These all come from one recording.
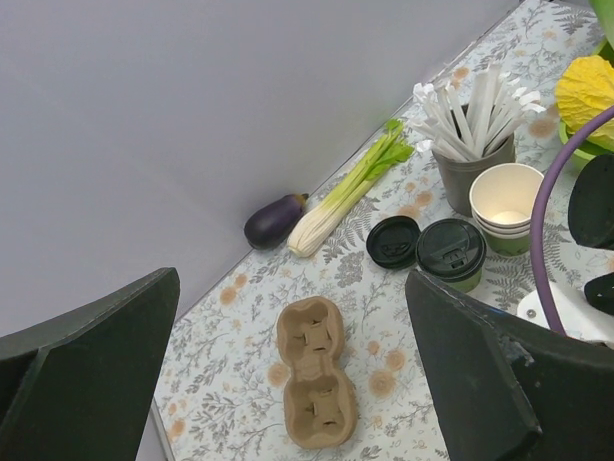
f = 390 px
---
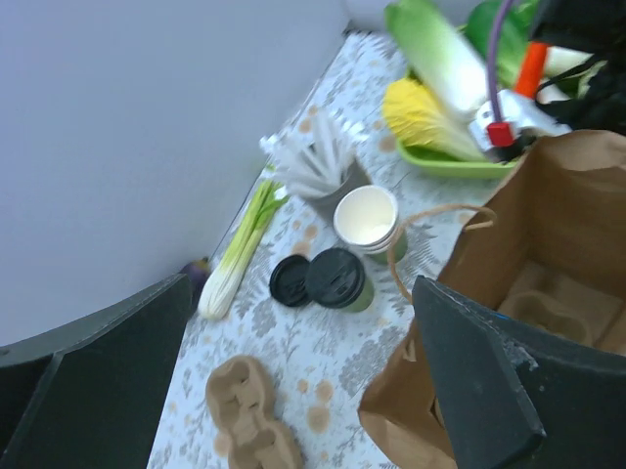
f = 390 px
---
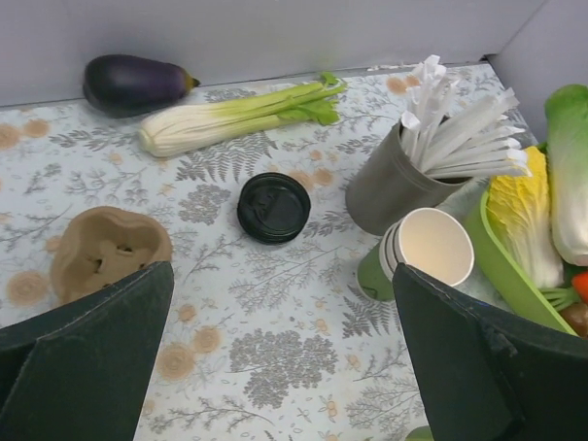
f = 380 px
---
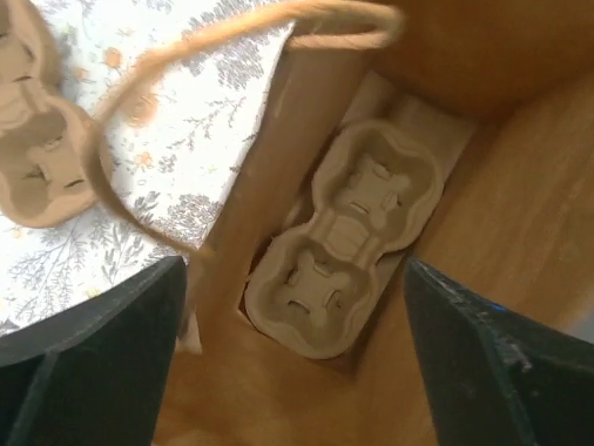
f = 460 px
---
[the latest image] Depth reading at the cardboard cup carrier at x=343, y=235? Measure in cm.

about 40.7 centimeters

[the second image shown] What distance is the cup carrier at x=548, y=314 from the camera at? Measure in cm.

about 47.1 centimeters

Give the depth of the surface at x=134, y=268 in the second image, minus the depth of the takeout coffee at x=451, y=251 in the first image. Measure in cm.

18.9 centimeters

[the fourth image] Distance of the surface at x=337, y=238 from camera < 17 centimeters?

no

